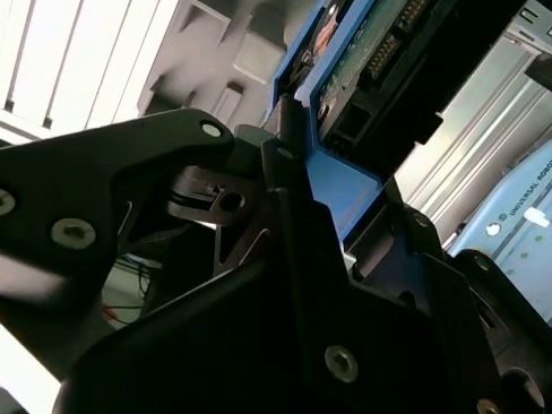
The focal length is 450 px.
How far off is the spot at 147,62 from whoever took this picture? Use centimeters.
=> 43.9 centimeters.
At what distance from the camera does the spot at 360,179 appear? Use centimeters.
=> Roughly 13.1 centimeters.
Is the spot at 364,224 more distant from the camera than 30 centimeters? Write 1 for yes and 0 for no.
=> 0
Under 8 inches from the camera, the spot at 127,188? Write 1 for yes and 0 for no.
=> 1
